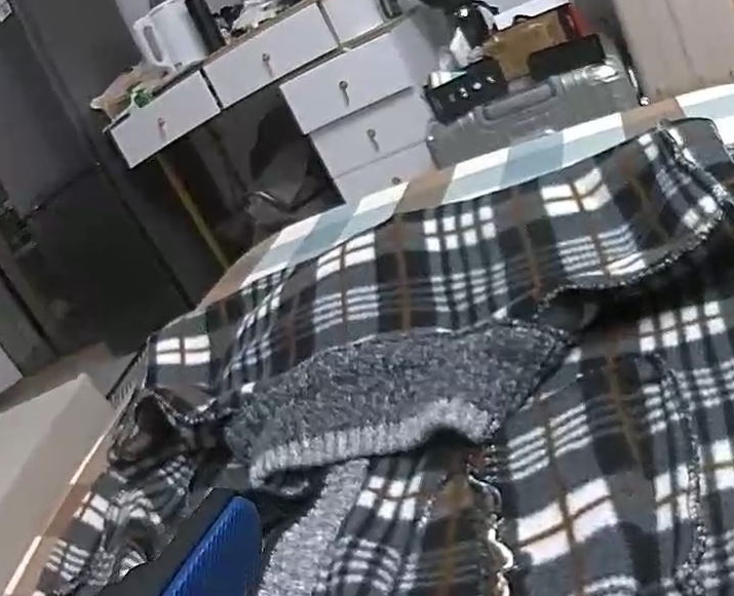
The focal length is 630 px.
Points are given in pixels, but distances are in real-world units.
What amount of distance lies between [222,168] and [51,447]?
189.8 centimetres

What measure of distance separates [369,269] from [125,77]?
1855mm

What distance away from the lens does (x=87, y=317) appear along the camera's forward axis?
7.539ft

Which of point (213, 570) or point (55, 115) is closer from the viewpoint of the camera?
point (213, 570)

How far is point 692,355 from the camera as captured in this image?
246mm

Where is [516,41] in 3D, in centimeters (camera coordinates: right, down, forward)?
(32.8, -60.8, 137.7)

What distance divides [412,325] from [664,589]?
0.679ft

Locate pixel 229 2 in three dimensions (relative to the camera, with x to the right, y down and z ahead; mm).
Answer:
(-494, -946, 1890)

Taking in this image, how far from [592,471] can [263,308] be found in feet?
0.88

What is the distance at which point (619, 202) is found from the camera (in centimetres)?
33.0

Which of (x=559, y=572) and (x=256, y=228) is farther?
(x=256, y=228)

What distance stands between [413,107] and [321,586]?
152.4cm

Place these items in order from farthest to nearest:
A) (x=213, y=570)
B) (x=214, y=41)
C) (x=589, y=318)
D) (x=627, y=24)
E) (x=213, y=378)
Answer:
(x=214, y=41) > (x=627, y=24) > (x=213, y=378) > (x=589, y=318) > (x=213, y=570)

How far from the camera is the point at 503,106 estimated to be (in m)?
1.29

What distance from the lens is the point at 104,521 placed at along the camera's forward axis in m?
0.37

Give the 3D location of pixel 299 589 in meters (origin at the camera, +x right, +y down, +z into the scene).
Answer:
(-0.032, 0.114, 0.233)

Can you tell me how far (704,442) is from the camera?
0.21 meters

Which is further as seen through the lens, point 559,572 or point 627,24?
point 627,24

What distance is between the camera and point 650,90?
4.430 feet

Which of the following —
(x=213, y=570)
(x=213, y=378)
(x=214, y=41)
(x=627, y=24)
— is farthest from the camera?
(x=214, y=41)

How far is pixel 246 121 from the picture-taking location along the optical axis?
2.23m

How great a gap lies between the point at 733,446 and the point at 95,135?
6.753 ft

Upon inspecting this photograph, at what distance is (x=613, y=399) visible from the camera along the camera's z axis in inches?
9.38
